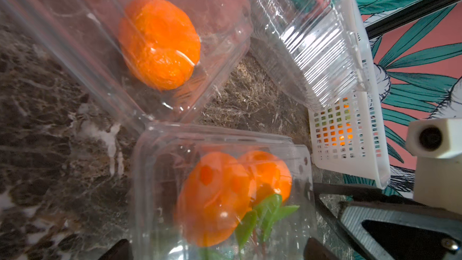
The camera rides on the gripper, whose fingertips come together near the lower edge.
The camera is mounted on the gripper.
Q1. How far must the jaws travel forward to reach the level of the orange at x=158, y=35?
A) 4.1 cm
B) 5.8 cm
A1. B

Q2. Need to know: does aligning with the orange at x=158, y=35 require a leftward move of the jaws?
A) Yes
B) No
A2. A

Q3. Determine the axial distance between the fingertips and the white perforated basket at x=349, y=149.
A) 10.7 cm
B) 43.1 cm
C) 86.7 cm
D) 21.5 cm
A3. D

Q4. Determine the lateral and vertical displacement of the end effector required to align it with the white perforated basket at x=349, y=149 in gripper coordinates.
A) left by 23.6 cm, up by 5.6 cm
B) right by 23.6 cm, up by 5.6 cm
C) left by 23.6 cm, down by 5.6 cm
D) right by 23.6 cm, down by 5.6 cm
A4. D

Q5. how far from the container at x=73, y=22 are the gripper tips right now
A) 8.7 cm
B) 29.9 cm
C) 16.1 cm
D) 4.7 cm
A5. C

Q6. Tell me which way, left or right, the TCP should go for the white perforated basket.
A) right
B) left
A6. A

